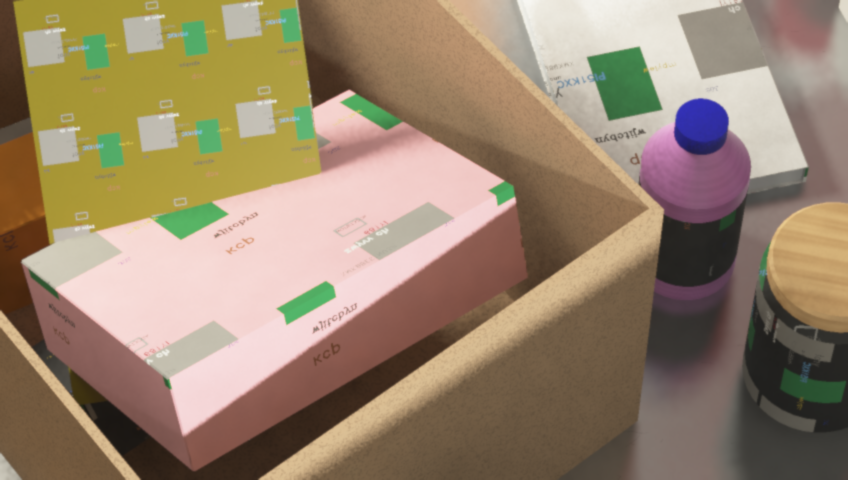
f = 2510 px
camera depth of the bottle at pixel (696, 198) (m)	1.41
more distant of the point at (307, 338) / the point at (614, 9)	point at (614, 9)
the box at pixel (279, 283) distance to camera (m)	1.28
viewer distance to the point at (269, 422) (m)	1.28
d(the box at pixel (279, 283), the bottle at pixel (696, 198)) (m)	0.27
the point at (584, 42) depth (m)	1.58
